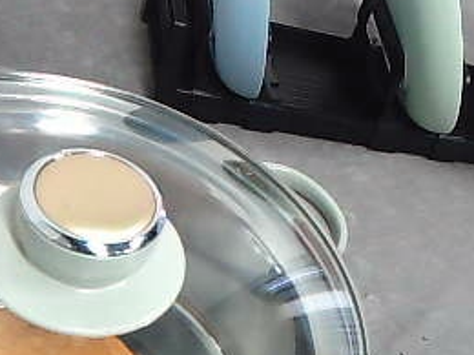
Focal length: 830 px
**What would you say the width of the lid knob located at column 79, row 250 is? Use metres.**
I'd estimate 0.060 metres.

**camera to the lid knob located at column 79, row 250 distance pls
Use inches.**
10.2 inches from the camera.

